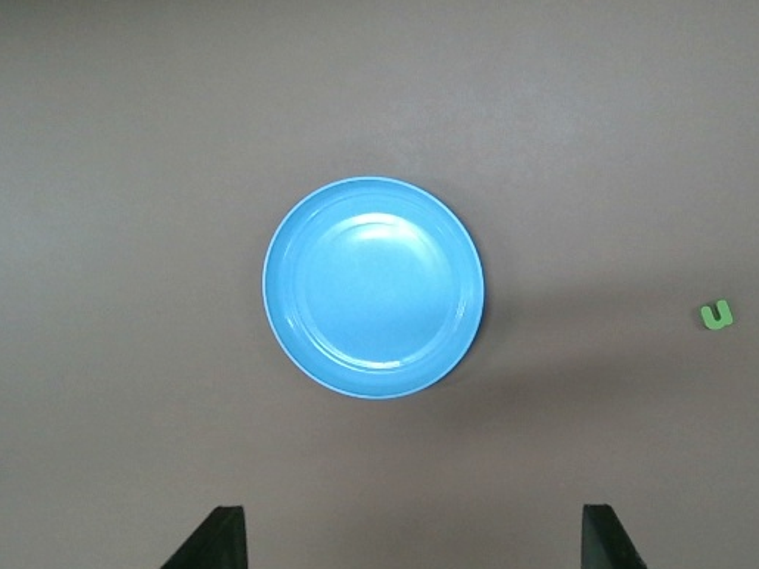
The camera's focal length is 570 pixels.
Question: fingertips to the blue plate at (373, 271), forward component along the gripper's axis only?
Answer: About 0.364 metres.

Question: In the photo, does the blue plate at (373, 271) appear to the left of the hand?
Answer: Yes.

